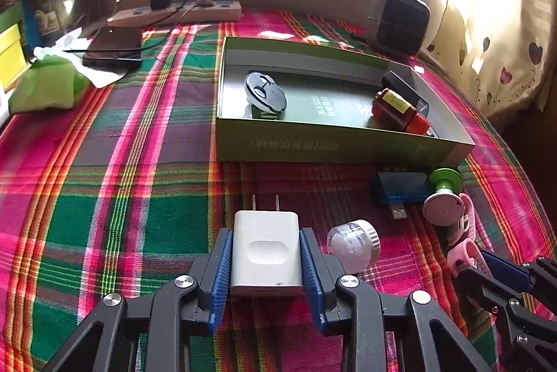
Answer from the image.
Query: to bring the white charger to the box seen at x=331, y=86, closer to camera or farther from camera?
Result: farther
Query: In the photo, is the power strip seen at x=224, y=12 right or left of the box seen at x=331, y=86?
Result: left
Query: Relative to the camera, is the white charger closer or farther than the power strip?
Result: closer
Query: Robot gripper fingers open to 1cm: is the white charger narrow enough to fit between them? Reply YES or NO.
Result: NO
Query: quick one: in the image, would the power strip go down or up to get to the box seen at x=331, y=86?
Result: down
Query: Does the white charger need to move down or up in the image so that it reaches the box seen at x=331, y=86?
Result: up
